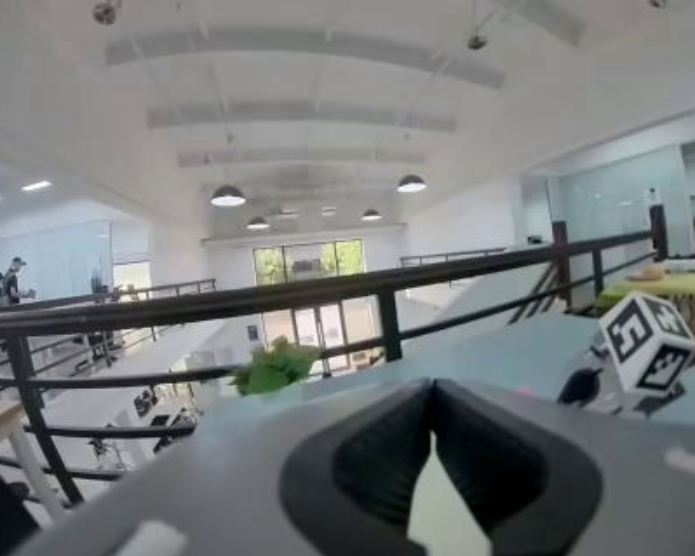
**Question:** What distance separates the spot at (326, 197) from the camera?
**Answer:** It's roughly 631.2 centimetres from the lens.

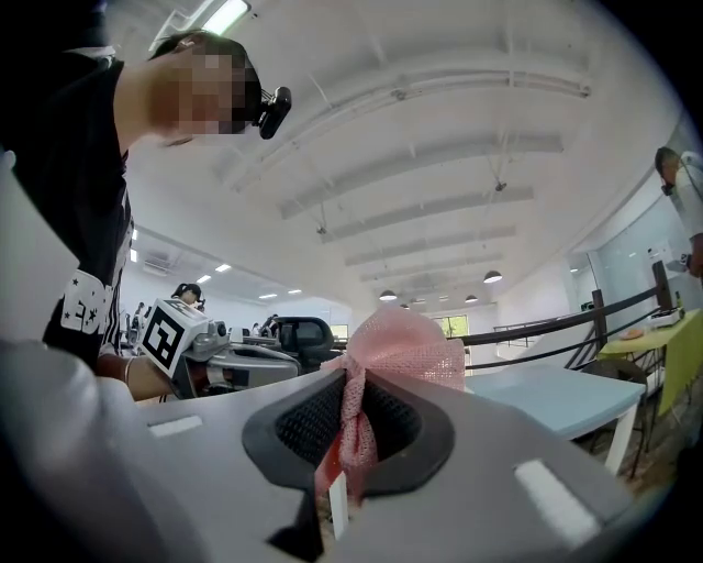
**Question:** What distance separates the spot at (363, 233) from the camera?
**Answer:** It's roughly 461.9 centimetres from the lens.

